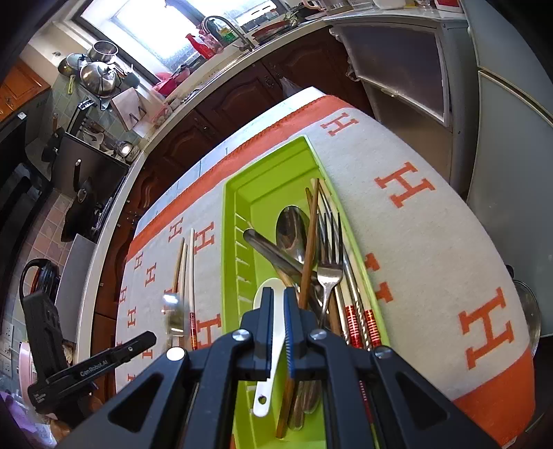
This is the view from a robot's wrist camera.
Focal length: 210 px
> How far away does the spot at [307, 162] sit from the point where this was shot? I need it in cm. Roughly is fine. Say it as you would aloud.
Twenty-four centimetres
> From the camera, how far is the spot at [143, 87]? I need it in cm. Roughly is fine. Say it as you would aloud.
Ninety-four centimetres
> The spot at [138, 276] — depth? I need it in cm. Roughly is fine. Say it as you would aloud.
Forty-one centimetres
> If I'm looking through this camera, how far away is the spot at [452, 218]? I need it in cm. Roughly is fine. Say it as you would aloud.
Thirteen centimetres
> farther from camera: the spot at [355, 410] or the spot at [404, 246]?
The spot at [404, 246]
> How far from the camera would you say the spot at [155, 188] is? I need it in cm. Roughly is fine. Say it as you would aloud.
Eighty-seven centimetres
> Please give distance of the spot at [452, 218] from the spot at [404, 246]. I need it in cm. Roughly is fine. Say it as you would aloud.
Five centimetres
